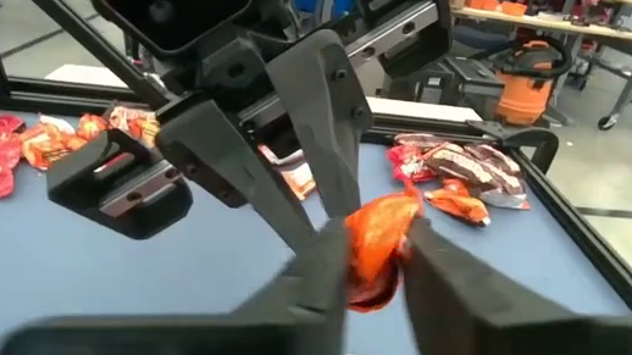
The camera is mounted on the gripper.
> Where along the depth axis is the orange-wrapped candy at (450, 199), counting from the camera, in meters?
0.456m
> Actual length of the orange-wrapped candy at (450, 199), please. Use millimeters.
66mm
